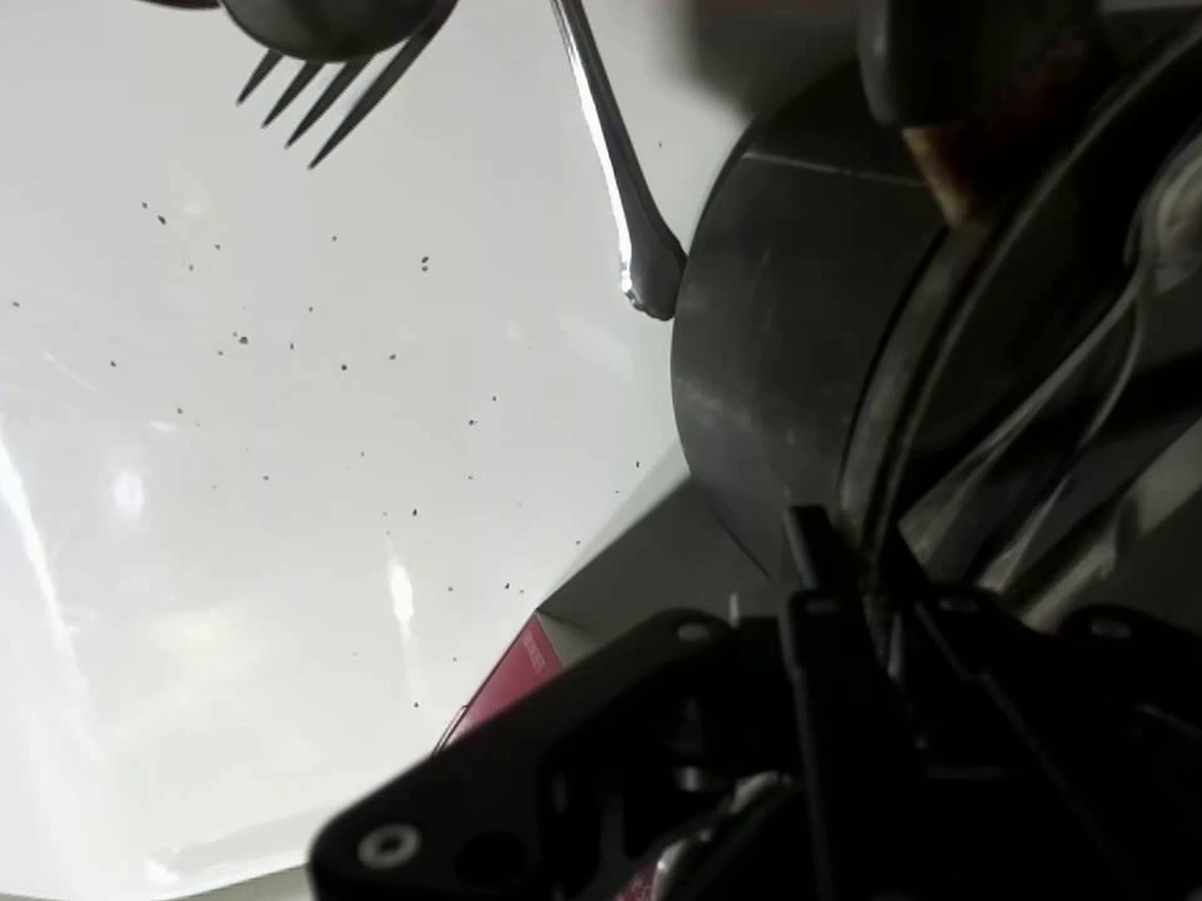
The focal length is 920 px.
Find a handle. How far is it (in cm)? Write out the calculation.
Position in the image: (646, 242)
Endpoints: (600, 55), (665, 319)
Size in pixels = √((665 - 600)² + (319 - 55)²) = 272 px
Actual size ≈ 7.4 cm
Distance = focal length × actual size / size in pixels = 920 × 7.4 / 272 = 25.0 cm
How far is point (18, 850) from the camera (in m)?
0.28
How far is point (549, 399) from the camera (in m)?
0.28
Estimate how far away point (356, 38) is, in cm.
20.7
